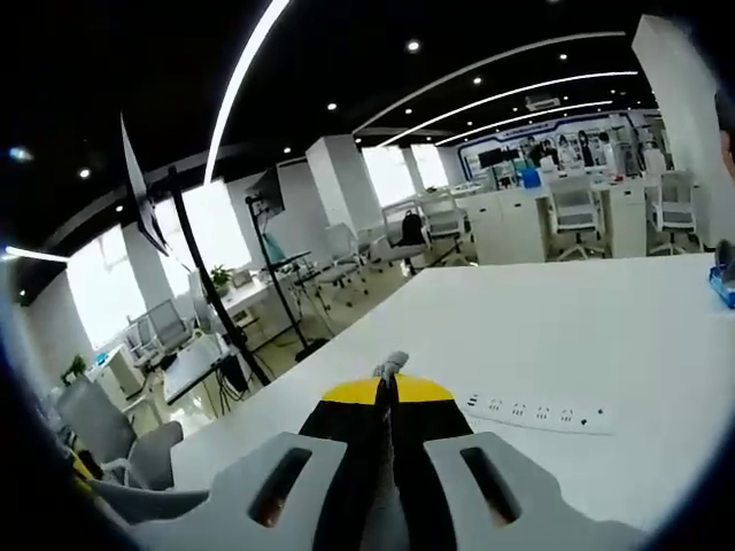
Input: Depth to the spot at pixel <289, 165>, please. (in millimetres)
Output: Its depth is about 4711 mm.
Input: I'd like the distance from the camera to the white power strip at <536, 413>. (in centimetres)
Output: 26.8 cm from the camera.
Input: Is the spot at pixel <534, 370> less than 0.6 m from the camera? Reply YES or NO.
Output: YES
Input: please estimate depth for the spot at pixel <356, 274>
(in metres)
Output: 4.198 m or so.
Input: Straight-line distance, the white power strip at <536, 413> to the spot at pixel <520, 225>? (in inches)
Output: Approximately 92.1 in.
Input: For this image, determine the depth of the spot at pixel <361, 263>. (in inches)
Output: 131.0 in.
